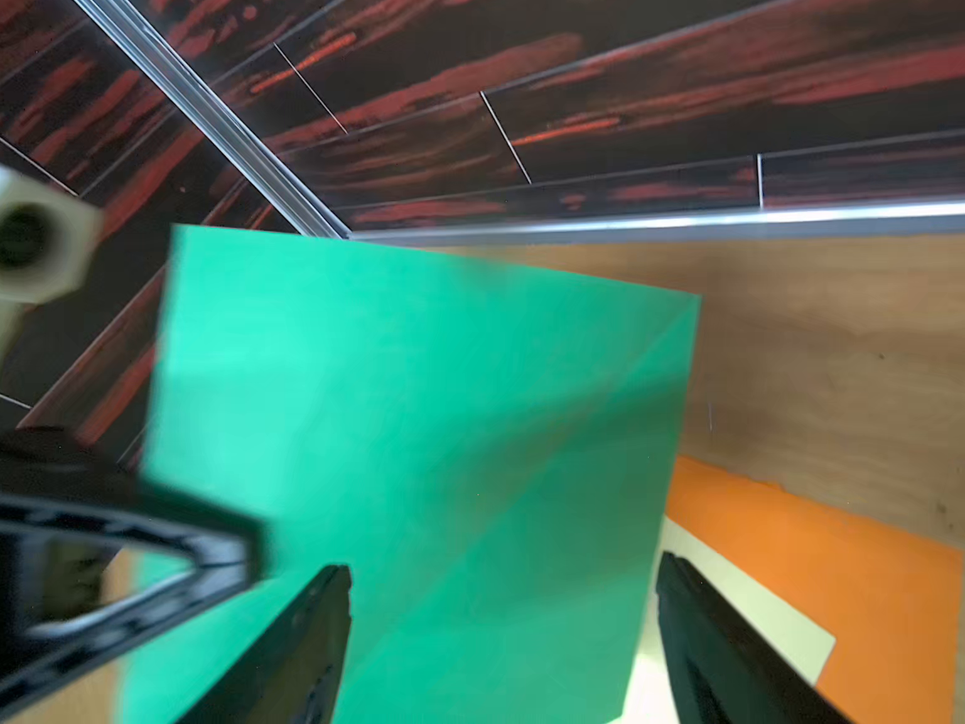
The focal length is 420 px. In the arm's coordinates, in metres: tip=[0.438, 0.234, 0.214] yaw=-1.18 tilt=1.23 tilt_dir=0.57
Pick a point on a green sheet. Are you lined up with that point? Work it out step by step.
Green sheet: pixel (433, 408)
Going straight down, the gripper lands at: (657, 680)
Gap right in the picture: about -0.014 m
Gap up in the picture: about 0.042 m
Picture right, in the arm's axes = (cos(yaw), sin(yaw)) = (cos(-1.18), sin(-1.18)) = (0.381, -0.925)
Picture up, in the arm's axes = (-sin(yaw), cos(yaw)) = (0.925, 0.381)
Move = gap right * picture right + gap up * picture up = -0.014 * (0.381, -0.925) + 0.042 * (0.925, 0.381) = (0.034, 0.029) m
Goal = tip + move = (0.438, 0.234) + (0.034, 0.029) = (0.472, 0.263) m
Distance to move = sqrt(0.034^2 + 0.029^2) = 0.045 m
Lined up (within 0.02 m)? 0.045 >= 0.02, so no
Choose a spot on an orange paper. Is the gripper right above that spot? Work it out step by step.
Orange paper: pixel (873, 581)
Going straight down, the gripper lands at: (657, 680)
Gap right in the picture: about 0.114 m
Gap up in the picture: about 0.034 m
Picture right, in the arm's axes = (cos(yaw), sin(yaw)) = (cos(-1.18), sin(-1.18)) = (0.381, -0.925)
Picture up, in the arm's axes = (-sin(yaw), cos(yaw)) = (0.925, 0.381)
Move = gap right * picture right + gap up * picture up = 0.114 * (0.381, -0.925) + 0.034 * (0.925, 0.381) = (0.075, -0.092) m
Goal = tip + move = (0.438, 0.234) + (0.075, -0.092) = (0.513, 0.142) m
Distance to move = sqrt(0.075^2 + (-0.092)^2) = 0.119 m
Lined up (within 0.02 m)? 0.119 >= 0.02, so no
